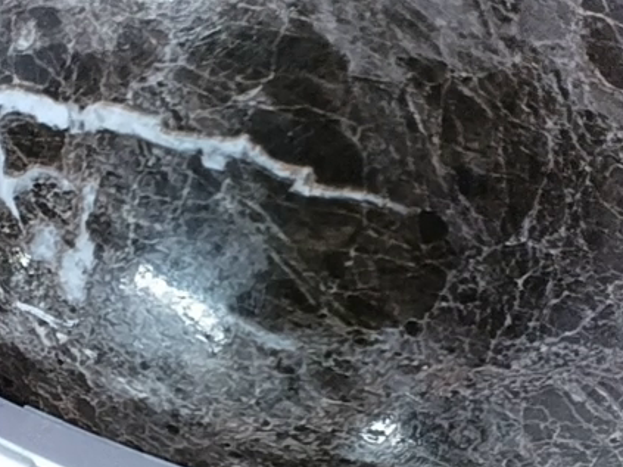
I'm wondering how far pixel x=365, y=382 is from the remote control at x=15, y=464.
about 8.0 centimeters
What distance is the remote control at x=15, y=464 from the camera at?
about 8.9 centimeters
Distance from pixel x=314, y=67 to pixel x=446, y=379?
about 6.8 centimeters
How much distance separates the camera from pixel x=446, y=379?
about 10.1 centimeters
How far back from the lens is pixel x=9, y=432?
about 9.7 centimeters
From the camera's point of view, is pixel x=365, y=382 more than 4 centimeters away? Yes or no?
yes
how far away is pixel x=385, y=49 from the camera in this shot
about 8.6 centimeters
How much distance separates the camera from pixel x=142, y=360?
about 10.4 centimeters
